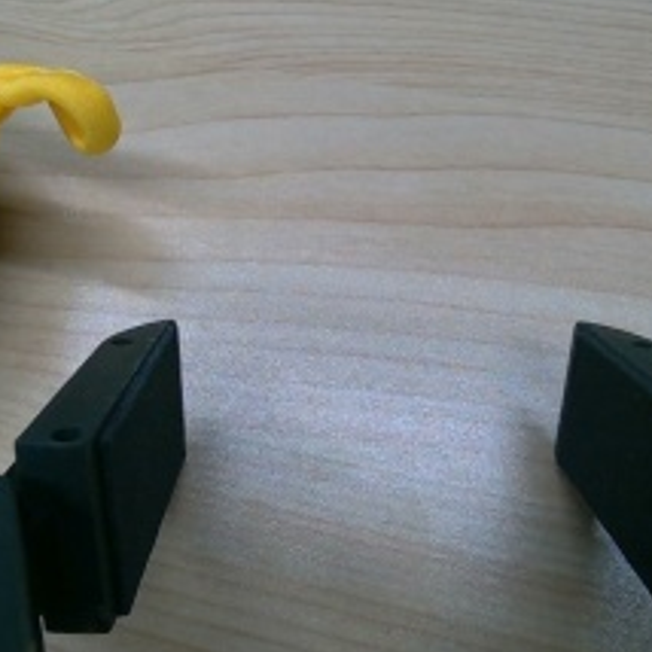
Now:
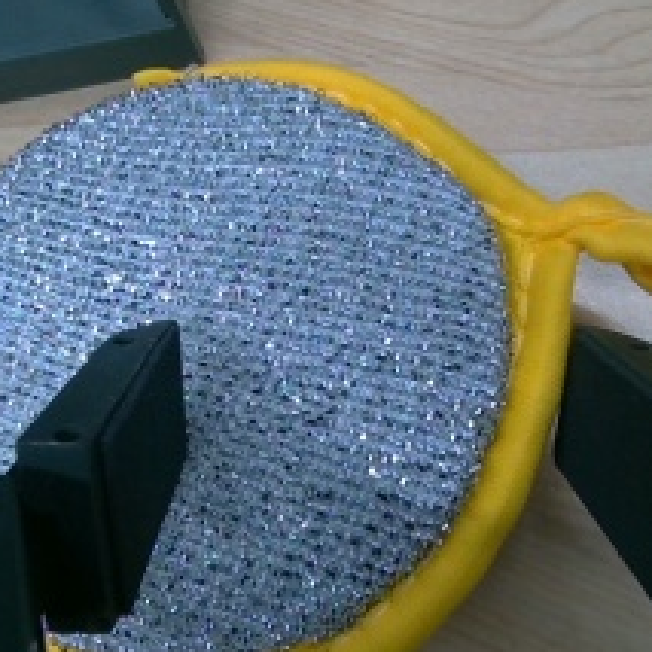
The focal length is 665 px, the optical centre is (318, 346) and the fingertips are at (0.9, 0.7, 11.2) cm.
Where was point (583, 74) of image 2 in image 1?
[108, 33]
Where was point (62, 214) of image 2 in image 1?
out of view
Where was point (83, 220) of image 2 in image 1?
out of view
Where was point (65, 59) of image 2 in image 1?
out of view
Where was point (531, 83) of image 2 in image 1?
[62, 39]
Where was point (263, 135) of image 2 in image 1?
out of view
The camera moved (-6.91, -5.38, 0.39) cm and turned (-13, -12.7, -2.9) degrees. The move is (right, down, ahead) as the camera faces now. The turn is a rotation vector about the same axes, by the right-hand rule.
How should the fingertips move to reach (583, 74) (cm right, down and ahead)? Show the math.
Match in image 1: (108, 33)
Lens distortion: small
Corrected for the turn = (108, 33) rotated by (13, 12.7, 2.9) degrees = (265, -165)
Disparity in x = 265 - 583 = -318 px
Pixels from centre = 265 - 318 = -53 px
Depth = (focal length * move right - pixels from centre * move ahead) / disparity = (665 * (-6.91) - (-53) * 0.39) / (-318) = (-4595.15 - (-20.67)) / (-318) = -4574.48 / (-318) = 14.4 cm
Right of the camera = (x - centre x) * depth / focal length = (583 - 318) * 14.4 / 665 = 5.7 cm
Down from the camera = (y - centre y) * depth / focal length = (74 - 346) * 14.4 / 665 = -5.9 cm
From the fingertips = (right, down, depth) - fingertips = (5.7, -5.9, 14.4) - (0.9, 0.7, 11.2) = (4.8, -6.6, 3.2) cm
Would the fingertips close on that exact spot? no
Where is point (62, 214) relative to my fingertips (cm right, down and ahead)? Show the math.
Match in image 1: out of view, so can't triangulate
Depth ~ 12.3 cm
Right of the camera = (x - centre x) * depth / focal length = (62 - 318) * 12.3 / 665 = -4.7 cm
Down from the camera = (y - centre y) * depth / focal length = (214 - 346) * 12.3 / 665 = -2.4 cm
From the fingertips = (right, down, depth) - fingertips = (-4.7, -2.4, 12.3) - (0.9, 0.7, 11.2) = (-5.6, -3.1, 1.1) cm
Would the fingertips close on that exact spot? no
